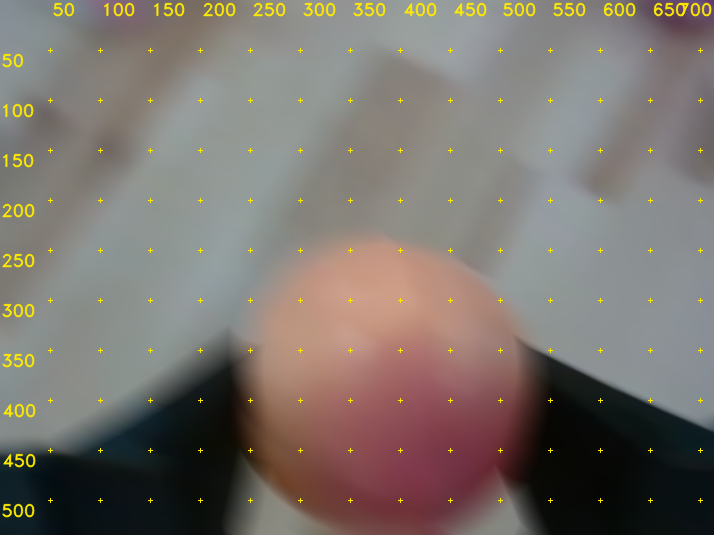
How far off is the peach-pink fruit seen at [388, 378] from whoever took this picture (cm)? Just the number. 7.3
